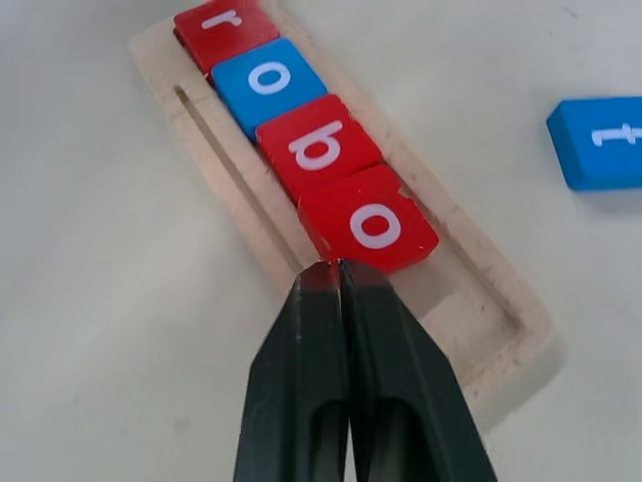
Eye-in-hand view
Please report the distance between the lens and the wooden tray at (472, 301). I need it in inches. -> 4.5 inches.
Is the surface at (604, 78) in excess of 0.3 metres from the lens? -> no
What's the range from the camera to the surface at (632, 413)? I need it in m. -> It's about 0.115 metres away.
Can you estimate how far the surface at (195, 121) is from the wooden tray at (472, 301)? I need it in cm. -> About 11.3 centimetres apart.
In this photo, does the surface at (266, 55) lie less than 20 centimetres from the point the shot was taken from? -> yes
